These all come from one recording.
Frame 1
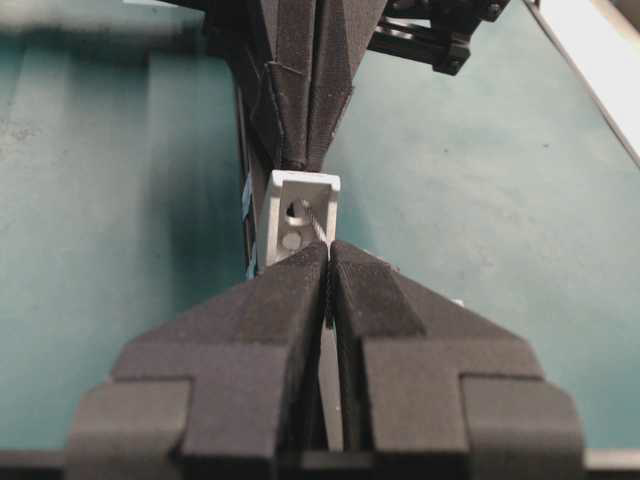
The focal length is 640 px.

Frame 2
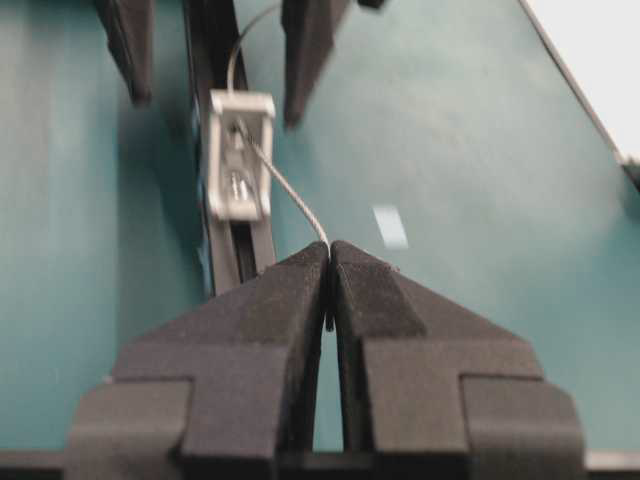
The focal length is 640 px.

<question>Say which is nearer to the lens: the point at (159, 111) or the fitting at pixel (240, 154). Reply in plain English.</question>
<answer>That's the fitting at pixel (240, 154).</answer>
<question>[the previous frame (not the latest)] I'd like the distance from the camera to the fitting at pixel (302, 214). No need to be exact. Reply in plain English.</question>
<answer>Around 181 mm.</answer>
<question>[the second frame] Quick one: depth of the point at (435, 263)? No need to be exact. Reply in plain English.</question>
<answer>Maybe 253 mm.</answer>
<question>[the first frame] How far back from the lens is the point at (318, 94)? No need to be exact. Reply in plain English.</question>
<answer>Depth: 170 mm.</answer>
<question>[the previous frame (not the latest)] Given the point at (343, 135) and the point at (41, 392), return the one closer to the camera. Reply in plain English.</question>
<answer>The point at (41, 392), by the look of it.</answer>
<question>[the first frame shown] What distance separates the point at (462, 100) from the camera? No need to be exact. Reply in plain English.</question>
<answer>The depth is 337 mm.</answer>
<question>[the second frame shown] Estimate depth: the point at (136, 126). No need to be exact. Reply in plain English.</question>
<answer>That's 263 mm.</answer>
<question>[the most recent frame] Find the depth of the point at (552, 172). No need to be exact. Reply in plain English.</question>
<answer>Roughly 305 mm.</answer>
